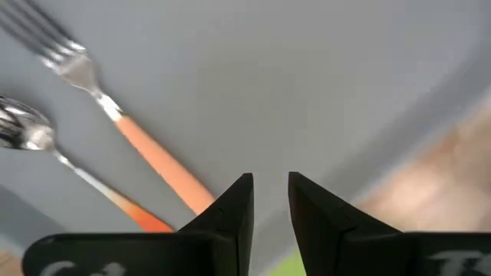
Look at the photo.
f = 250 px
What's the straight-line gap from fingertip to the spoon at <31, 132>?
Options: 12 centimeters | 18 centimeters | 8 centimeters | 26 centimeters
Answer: 18 centimeters
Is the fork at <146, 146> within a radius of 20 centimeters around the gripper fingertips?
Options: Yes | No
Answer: Yes
